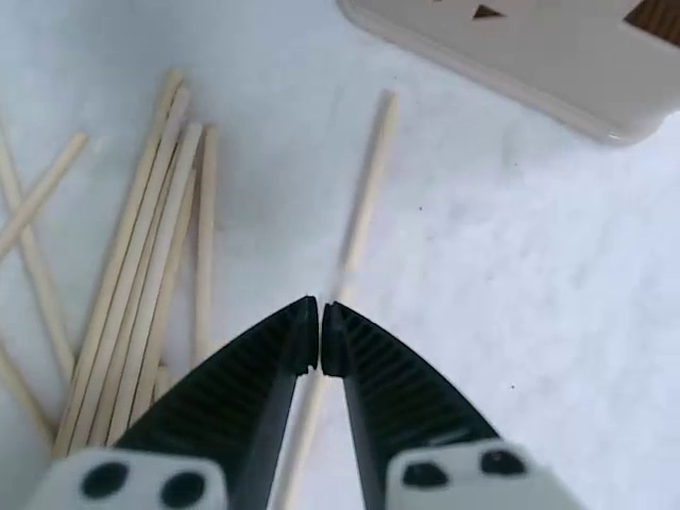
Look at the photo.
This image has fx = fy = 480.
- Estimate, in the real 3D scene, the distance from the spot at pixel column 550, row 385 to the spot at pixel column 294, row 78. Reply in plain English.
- About 6.2 inches apart.
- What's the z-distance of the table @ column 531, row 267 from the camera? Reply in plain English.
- About 7.5 inches from the camera.
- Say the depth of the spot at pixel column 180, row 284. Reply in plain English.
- About 7.5 inches from the camera.
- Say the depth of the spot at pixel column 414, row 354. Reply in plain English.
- Approximately 4.3 inches.
